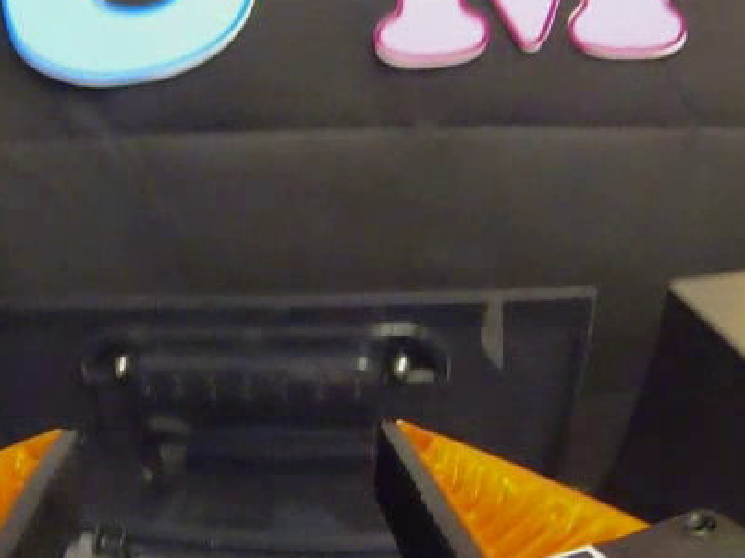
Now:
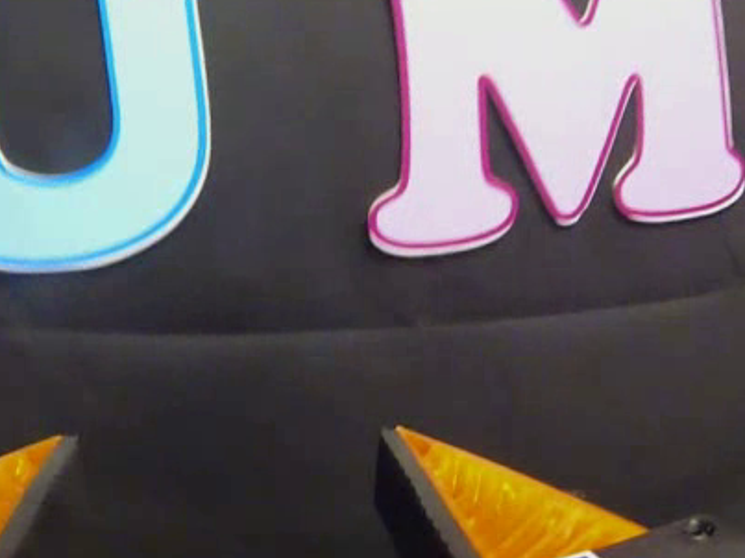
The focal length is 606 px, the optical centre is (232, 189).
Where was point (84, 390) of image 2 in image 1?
[148, 191]
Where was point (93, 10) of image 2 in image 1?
out of view
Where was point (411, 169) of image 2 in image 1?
[404, 1]
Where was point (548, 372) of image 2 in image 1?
[528, 174]
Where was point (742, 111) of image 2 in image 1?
out of view
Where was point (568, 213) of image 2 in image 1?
[531, 41]
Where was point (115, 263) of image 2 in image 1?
[183, 72]
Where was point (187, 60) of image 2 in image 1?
out of view
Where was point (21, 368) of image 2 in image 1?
[102, 168]
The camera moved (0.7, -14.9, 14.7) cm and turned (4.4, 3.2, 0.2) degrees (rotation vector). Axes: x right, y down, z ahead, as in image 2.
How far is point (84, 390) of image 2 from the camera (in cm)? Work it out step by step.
Match in image 1: (148, 191)
Lens distortion: too large to triangulate
Depth ≈ 46.3 cm
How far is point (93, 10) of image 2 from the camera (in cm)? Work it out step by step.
Match in image 1: out of view, so can't triangulate
Depth ≈ 43.0 cm
